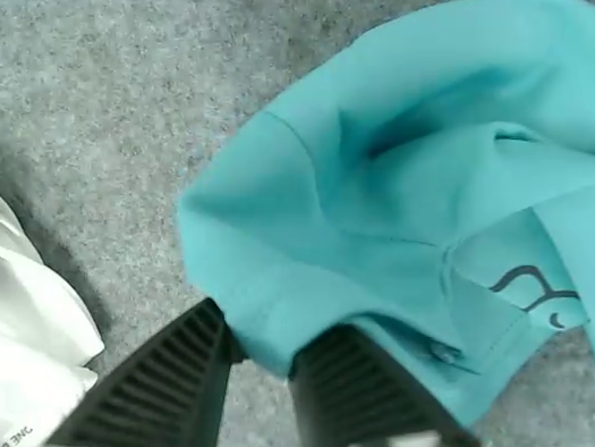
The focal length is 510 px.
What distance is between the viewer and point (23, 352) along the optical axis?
0.673 ft

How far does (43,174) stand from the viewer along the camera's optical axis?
0.221 metres

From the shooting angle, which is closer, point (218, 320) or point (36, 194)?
point (218, 320)

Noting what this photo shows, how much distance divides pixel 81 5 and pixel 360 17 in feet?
0.376

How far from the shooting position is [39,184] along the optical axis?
8.72 inches

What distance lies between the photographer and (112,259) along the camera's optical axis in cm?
22.6

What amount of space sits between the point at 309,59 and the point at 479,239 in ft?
0.320

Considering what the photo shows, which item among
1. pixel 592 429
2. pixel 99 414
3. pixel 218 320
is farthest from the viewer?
pixel 592 429

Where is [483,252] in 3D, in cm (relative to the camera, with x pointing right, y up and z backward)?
(6.4, -1.0, -17.7)

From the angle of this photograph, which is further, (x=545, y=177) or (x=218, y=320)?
(x=545, y=177)

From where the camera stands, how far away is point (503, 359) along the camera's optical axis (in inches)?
7.55

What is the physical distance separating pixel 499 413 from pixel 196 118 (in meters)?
0.185

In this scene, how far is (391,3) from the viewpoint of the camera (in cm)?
20.3

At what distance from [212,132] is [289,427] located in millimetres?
137

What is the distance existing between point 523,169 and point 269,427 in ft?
0.517

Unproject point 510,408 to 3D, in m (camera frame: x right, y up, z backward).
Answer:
(0.094, -0.082, -0.231)

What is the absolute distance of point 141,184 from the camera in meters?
0.220

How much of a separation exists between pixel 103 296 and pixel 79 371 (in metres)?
0.033

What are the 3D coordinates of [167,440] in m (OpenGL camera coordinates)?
(-0.021, -0.034, -0.081)

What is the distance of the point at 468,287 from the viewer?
0.599 ft

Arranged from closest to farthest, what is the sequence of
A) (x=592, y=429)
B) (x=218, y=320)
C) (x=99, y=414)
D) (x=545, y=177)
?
(x=99, y=414) < (x=218, y=320) < (x=545, y=177) < (x=592, y=429)

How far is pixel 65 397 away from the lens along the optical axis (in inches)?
8.29

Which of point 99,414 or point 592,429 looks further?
point 592,429
